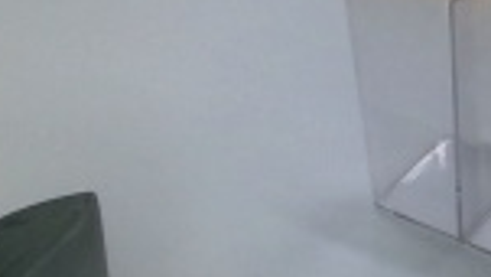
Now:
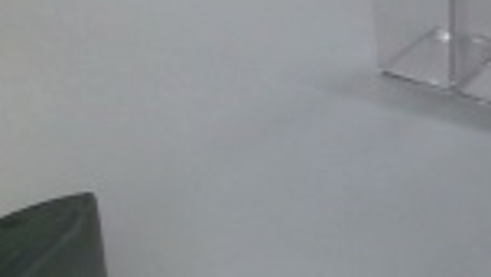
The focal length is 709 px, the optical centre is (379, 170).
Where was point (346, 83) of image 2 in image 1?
[334, 218]
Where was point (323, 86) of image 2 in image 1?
[307, 223]
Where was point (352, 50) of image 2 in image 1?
[346, 165]
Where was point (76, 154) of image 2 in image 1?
out of view
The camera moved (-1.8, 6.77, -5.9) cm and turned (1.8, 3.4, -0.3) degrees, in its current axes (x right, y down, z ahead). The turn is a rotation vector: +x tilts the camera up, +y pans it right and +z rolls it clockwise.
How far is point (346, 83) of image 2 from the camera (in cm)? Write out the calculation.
In image 1: (334, 218)
Lens distortion: small
With the camera's turn undone = (334, 218) rotated by (-1.8, -3.4, 0.3) degrees = (291, 240)
Parallax in y = 240 - 83 = 157 px
Pixels from centre = 240 - 170 = 70 px
Depth = (focal length · move down - pixels from centre · move ahead) / parallax = (709 · 6.77 - 70 · (-5.9)) / 157 = (4799.93 - (-413)) / 157 = 5212.93 / 157 = 33.2 cm
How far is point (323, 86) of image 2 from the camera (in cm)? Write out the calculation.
In image 1: (307, 223)
Lens distortion: small
With the camera's turn undone = (307, 223) rotated by (-1.8, -3.4, 0.3) degrees = (264, 245)
Parallax in y = 245 - 86 = 159 px
Pixels from centre = 245 - 170 = 75 px
Depth = (focal length · move down - pixels from centre · move ahead) / parallax = (709 · 6.77 - 75 · (-5.9)) / 159 = (4799.93 - (-442.5)) / 159 = 5242.43 / 159 = 33.0 cm
